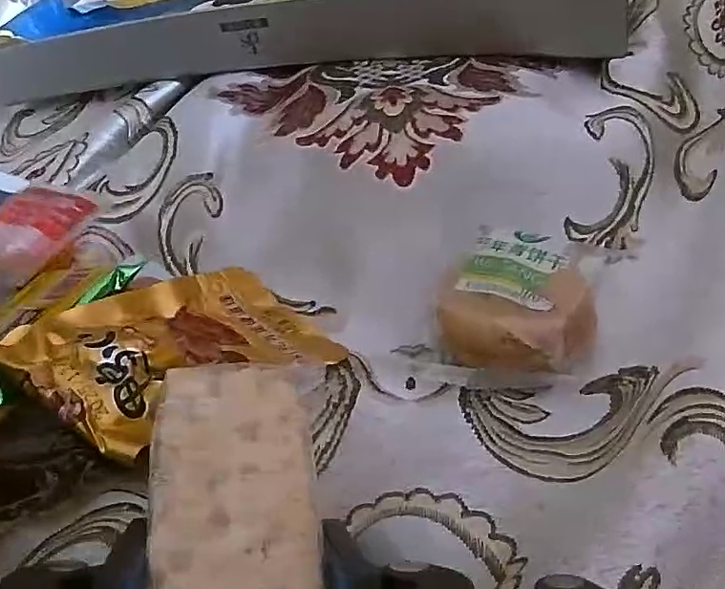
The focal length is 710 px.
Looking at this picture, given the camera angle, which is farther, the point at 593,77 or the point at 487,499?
the point at 593,77

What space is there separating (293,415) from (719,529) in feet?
0.32

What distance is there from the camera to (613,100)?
29.3cm

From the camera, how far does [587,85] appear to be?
30.8 cm

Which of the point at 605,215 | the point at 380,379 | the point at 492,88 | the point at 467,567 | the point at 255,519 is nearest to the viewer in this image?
the point at 255,519

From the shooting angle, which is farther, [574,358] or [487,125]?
[487,125]

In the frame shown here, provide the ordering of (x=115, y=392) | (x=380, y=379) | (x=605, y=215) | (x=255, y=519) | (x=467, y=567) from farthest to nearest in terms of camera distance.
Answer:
(x=605, y=215), (x=380, y=379), (x=115, y=392), (x=467, y=567), (x=255, y=519)

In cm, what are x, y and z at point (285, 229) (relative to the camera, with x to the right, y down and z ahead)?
(-3.1, -2.7, 28.7)

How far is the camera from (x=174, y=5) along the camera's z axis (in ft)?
1.59

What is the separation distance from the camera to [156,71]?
0.35 metres

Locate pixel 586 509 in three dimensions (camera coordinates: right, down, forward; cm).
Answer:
(5.2, 4.6, 15.0)

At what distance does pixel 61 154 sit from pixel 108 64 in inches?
2.73

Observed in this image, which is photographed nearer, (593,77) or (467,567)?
(467,567)

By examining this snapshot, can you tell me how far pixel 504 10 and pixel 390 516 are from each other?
239mm

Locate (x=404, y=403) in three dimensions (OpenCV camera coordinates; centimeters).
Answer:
(1.3, 3.2, 20.9)

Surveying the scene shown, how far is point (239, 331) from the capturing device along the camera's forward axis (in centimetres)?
22.7

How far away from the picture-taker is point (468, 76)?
0.31 meters

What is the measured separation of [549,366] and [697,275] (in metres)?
0.06

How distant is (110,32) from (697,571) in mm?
346

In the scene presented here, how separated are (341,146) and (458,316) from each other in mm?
116

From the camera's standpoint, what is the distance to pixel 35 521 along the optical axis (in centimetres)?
16.5

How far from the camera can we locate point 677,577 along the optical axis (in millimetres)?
128

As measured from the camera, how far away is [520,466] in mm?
177
